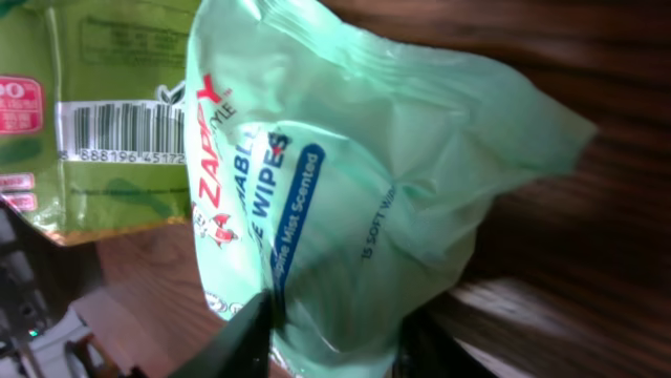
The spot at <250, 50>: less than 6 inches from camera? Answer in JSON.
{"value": true}
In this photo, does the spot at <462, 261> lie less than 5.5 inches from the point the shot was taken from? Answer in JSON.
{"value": true}
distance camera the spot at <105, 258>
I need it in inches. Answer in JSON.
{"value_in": 11.3}
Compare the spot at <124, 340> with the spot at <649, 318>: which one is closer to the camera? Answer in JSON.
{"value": "spot at <649, 318>"}
